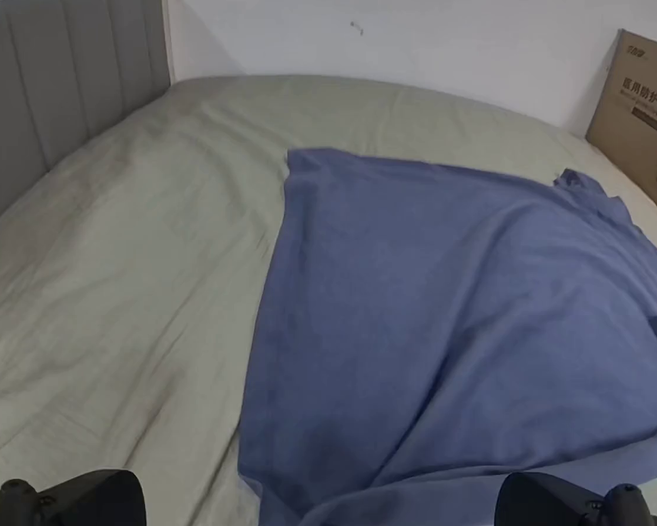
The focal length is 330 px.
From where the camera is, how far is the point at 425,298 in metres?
0.271

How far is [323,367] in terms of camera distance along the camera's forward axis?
214 millimetres

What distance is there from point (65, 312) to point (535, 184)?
614 mm

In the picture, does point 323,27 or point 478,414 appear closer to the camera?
point 478,414

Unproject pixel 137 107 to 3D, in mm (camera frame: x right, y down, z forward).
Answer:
(-490, -427, 737)

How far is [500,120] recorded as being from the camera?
0.803m

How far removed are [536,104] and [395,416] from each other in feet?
4.093

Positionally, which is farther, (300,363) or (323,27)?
(323,27)

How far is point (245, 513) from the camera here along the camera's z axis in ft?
0.463

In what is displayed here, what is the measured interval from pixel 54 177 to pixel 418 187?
56.9 centimetres

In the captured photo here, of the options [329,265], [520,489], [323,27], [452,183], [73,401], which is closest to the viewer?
[520,489]

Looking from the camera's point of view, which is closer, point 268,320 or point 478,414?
point 478,414

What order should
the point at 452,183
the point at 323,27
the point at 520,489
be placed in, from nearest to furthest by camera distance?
1. the point at 520,489
2. the point at 452,183
3. the point at 323,27

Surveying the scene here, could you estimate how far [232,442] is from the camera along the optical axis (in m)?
0.172

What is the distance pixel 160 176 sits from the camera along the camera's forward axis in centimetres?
40.5

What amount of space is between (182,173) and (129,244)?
0.147m

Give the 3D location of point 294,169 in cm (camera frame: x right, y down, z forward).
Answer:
(-4.1, -11.8, 41.0)

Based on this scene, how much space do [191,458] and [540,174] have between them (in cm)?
67.3

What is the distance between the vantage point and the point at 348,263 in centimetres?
29.2

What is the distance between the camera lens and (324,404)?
0.195 metres

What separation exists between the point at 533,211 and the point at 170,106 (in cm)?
76.2

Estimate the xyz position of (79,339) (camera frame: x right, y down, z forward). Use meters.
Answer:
(-0.199, 0.053, 0.214)

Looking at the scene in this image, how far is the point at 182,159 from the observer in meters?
0.442
